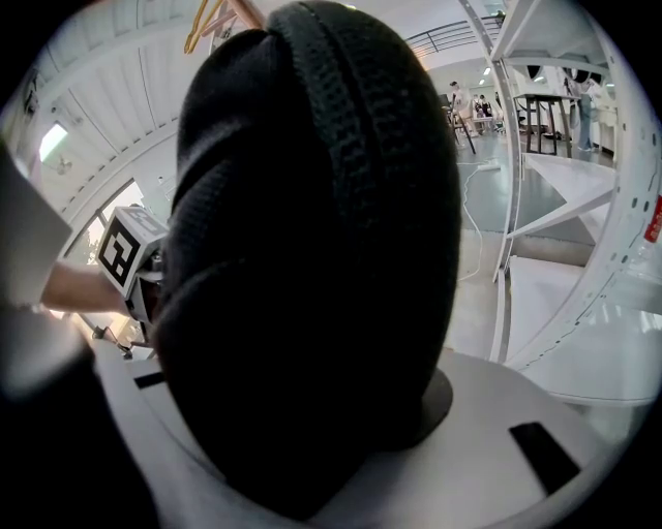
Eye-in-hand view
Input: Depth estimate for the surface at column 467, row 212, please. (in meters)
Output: 0.74 m.
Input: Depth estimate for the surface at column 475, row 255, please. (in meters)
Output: 0.66 m.
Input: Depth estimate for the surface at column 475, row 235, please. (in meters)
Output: 0.62 m.
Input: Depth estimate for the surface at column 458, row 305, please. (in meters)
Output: 0.68 m.
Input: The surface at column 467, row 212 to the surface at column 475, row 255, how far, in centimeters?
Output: 28 cm.
